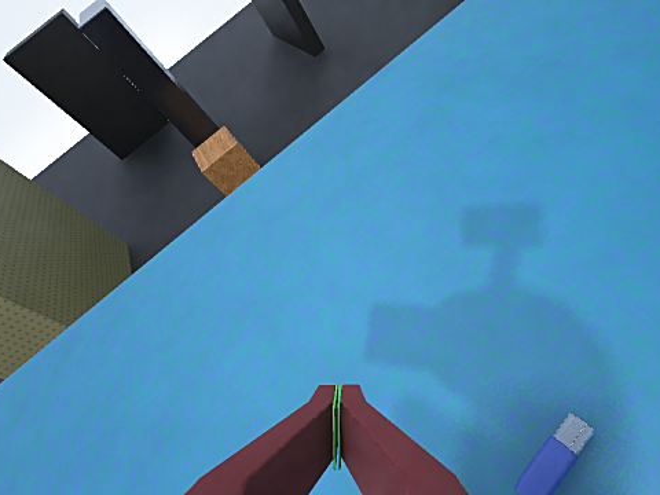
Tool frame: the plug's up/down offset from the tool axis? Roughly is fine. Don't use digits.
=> down: thirty-nine millimetres
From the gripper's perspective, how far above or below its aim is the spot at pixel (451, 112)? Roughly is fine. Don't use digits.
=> up: one hundred ninety millimetres
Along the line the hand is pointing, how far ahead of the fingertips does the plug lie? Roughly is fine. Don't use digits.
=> forty millimetres
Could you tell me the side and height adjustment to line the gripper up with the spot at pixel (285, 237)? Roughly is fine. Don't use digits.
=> left: sixty-three millimetres; up: seventy millimetres
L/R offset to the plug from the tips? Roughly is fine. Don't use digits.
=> right: one hundred one millimetres
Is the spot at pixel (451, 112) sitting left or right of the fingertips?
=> right
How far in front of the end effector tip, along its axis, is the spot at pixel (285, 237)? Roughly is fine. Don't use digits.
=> two hundred forty-five millimetres
